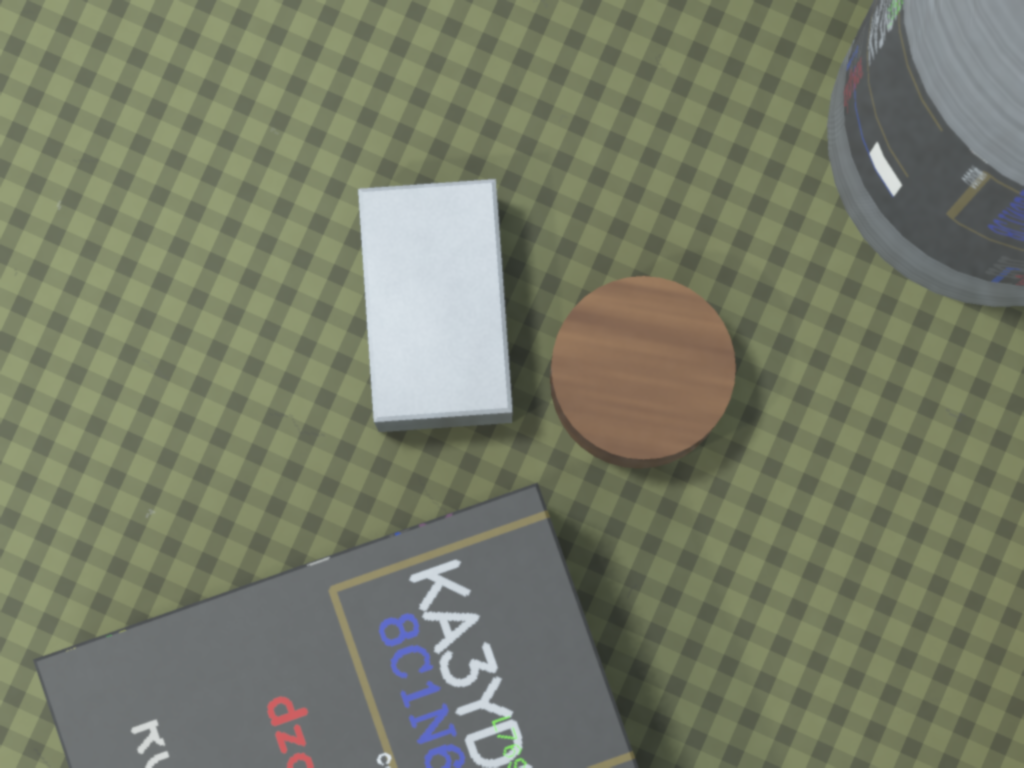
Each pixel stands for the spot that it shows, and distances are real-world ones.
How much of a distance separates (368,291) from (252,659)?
9.8cm

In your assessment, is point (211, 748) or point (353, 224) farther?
point (353, 224)

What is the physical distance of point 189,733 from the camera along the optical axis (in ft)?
2.39

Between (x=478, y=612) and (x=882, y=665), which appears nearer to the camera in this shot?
(x=478, y=612)

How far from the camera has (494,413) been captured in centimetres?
76.9

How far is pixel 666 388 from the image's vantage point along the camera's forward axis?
0.77 m

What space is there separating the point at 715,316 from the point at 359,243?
9.5cm

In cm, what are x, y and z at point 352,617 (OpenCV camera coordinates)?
(-3.6, 5.3, 73.0)

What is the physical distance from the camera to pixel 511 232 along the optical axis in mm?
803

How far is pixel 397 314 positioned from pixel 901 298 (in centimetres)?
12.9

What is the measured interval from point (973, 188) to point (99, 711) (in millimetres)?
230

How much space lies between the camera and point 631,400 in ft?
2.52

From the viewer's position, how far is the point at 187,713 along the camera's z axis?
72.8cm

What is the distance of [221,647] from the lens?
28.73 inches

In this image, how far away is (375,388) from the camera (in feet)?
2.52

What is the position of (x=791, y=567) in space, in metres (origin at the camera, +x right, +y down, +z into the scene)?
(0.070, 0.046, 0.794)
